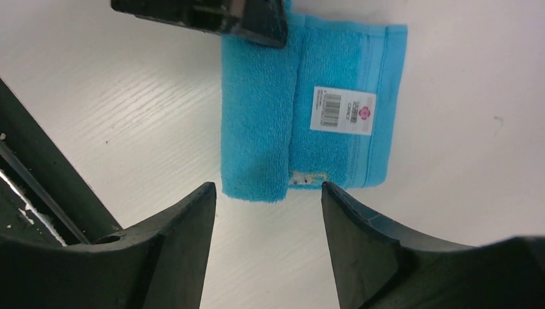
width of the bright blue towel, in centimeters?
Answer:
12.8
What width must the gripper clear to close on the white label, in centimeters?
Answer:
3.1
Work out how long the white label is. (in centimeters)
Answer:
4.6
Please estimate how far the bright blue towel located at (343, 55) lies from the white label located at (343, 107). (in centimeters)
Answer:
3.7
